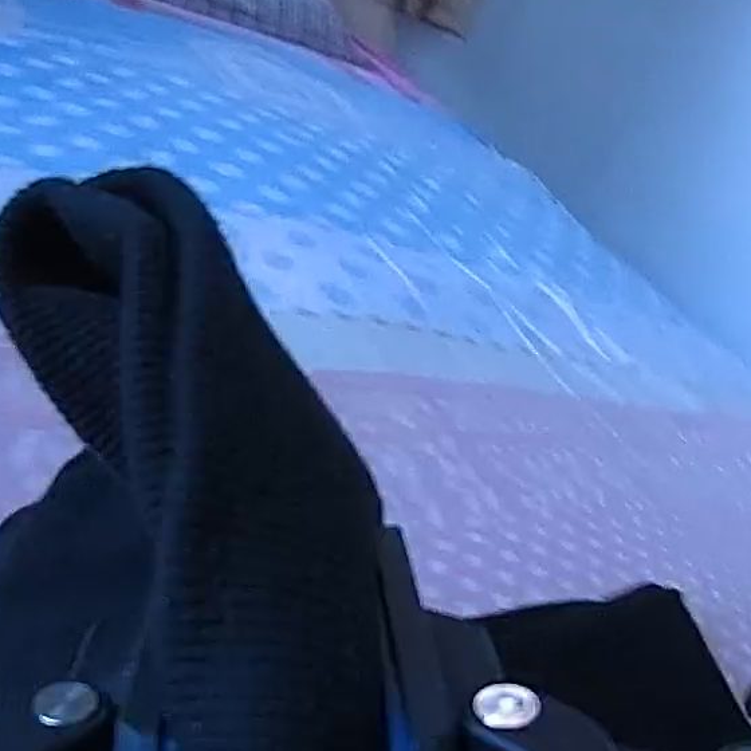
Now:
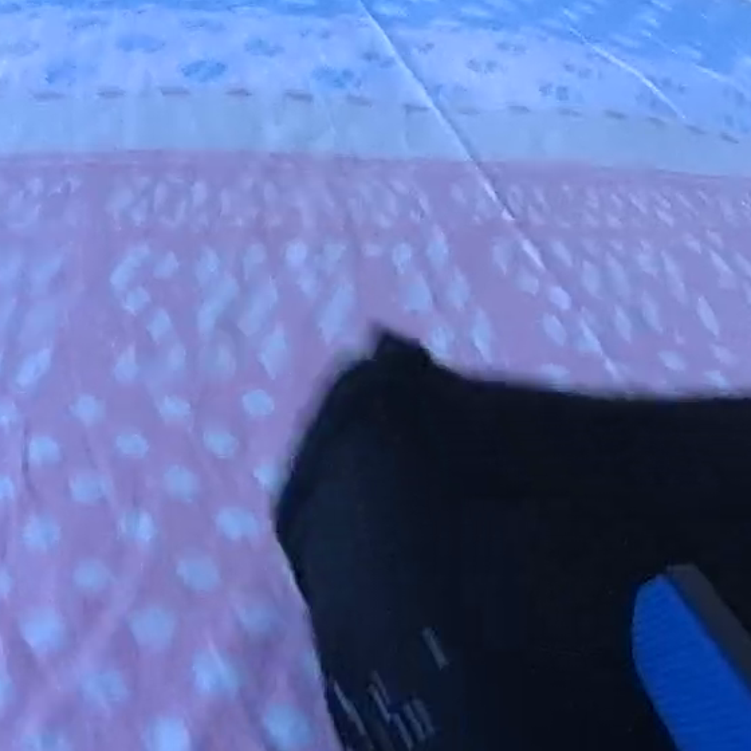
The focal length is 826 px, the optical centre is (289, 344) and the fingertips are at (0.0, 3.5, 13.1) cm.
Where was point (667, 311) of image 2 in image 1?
[404, 509]
